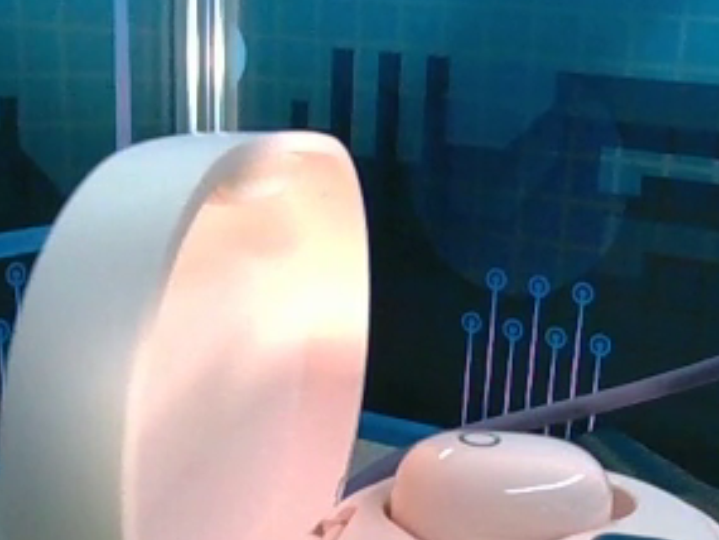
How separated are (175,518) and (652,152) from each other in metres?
0.69

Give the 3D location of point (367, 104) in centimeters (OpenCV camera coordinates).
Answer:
(0.8, -13.4, 81.9)

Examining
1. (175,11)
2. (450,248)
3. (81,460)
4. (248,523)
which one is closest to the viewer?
(81,460)

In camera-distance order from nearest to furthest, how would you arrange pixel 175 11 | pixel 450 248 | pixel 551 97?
1. pixel 551 97
2. pixel 450 248
3. pixel 175 11

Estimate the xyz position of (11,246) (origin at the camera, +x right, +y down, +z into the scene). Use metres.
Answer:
(-0.247, -0.016, 0.747)

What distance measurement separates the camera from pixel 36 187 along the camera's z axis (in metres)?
0.76

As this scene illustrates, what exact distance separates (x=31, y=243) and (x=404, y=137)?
293mm

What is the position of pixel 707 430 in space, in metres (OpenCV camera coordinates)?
(0.266, 0.122, 0.720)

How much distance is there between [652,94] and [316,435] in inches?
25.83

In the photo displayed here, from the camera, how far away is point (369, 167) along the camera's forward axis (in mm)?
828

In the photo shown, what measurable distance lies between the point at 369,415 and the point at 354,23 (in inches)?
12.93

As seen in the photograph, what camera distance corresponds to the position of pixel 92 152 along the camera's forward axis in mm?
802

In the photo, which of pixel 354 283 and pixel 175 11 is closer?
pixel 354 283

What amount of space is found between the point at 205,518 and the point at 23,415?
0.03 metres

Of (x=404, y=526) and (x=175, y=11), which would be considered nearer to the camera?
(x=404, y=526)

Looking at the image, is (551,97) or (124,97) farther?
(124,97)

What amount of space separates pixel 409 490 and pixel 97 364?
0.137 ft

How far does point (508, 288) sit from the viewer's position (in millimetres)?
783

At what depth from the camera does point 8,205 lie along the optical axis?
74.1 cm

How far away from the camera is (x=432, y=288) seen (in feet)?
2.68

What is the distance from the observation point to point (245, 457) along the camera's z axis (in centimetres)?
8.7

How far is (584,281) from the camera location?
29.56 inches

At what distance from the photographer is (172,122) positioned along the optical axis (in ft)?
2.87
